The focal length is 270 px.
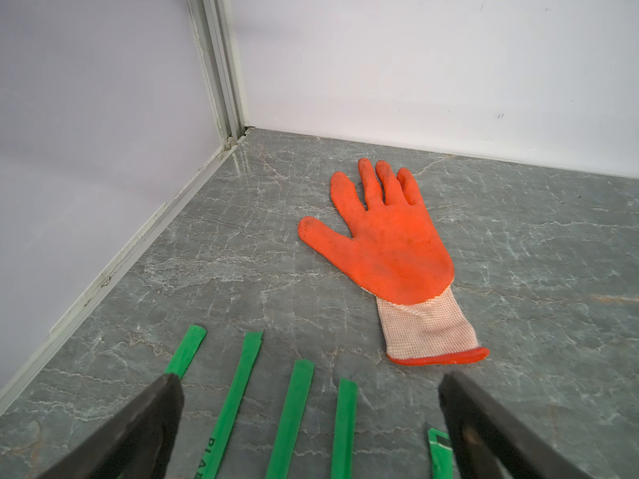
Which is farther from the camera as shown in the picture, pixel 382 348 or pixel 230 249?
pixel 230 249

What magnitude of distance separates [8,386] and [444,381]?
13.35 inches

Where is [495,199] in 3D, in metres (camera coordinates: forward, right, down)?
(0.319, 0.200, -0.043)

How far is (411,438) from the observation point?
16.8 centimetres

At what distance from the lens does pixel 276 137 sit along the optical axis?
0.412 m

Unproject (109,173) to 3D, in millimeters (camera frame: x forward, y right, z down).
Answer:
(275, -225, -66)

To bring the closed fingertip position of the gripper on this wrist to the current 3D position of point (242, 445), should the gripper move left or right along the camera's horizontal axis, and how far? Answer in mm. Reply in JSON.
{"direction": "left", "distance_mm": 42}

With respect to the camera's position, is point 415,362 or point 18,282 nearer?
point 415,362

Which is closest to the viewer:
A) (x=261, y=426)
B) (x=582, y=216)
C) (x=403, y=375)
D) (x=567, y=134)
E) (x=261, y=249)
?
(x=261, y=426)

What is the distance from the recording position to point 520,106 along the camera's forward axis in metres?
0.353

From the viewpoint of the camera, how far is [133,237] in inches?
12.48

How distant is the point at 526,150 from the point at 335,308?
0.358 m

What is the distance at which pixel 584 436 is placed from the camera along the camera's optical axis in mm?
173

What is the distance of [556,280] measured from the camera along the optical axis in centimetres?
24.8

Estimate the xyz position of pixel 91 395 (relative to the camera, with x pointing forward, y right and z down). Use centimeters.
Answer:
(17.7, -15.6, 10.0)

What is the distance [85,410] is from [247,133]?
39.4cm

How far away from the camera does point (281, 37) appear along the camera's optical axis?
0.366m

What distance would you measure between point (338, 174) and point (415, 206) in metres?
0.095

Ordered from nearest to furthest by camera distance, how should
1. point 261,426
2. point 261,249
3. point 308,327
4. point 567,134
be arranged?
point 261,426 → point 308,327 → point 261,249 → point 567,134

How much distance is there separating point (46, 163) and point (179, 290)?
154 mm

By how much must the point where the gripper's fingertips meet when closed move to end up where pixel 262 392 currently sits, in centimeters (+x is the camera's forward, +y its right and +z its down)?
(8.6, -3.4, 4.8)

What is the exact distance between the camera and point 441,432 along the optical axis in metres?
0.170

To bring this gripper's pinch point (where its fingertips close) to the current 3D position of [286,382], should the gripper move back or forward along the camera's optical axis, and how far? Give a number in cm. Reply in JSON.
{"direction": "forward", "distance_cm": 9.1}

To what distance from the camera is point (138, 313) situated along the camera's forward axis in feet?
0.709

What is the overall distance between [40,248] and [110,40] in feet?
0.648

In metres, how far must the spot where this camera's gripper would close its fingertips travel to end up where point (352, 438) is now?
0.096
